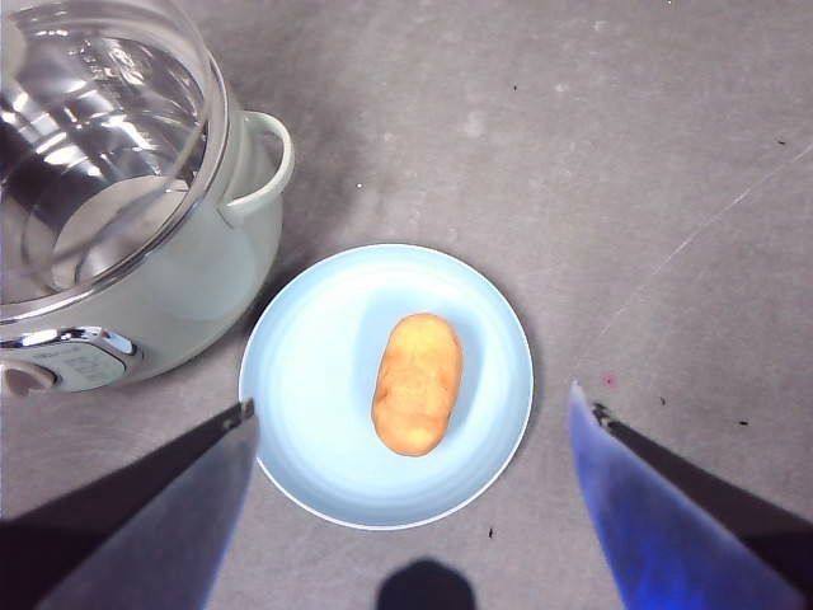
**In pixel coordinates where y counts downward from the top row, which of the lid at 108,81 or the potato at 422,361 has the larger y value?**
The potato.

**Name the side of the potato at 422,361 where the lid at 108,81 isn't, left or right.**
Right.

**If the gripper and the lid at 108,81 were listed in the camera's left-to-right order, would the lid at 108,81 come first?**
Yes.

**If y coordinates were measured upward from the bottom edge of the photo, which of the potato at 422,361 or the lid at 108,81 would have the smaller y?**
The potato.

